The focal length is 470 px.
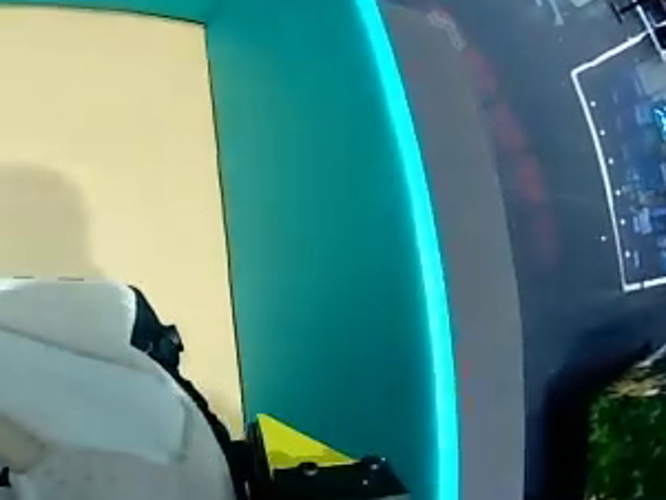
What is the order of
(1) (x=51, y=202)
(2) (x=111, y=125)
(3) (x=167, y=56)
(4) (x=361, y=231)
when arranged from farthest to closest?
(3) (x=167, y=56), (2) (x=111, y=125), (1) (x=51, y=202), (4) (x=361, y=231)

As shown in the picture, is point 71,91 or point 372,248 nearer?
point 372,248

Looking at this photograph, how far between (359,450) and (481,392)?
9.03 inches

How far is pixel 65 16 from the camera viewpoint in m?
0.211

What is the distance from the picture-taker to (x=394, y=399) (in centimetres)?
14.2

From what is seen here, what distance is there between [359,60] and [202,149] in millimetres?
127

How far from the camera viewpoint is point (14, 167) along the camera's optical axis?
185 millimetres

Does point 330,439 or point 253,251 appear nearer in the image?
point 330,439

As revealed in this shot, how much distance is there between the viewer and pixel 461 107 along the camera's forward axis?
16.21 inches

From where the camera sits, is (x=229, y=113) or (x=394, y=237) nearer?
(x=394, y=237)

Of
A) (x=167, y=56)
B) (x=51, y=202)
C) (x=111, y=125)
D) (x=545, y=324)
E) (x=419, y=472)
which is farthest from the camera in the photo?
(x=545, y=324)

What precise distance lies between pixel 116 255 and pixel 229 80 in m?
0.110

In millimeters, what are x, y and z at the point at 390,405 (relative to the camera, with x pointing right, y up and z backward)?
(20, -49, -143)

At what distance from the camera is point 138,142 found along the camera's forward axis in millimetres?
225

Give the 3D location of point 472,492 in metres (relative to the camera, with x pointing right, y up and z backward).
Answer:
(0.122, -0.189, -0.331)

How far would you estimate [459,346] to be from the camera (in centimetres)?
34.4

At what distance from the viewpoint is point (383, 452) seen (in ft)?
0.477

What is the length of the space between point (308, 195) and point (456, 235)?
0.215 metres

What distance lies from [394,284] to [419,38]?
336 millimetres

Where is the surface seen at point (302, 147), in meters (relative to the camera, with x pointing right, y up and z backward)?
(-0.011, 0.040, -0.181)

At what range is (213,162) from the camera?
249 mm

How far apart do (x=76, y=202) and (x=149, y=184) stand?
3.9 centimetres

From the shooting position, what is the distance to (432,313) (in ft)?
0.435
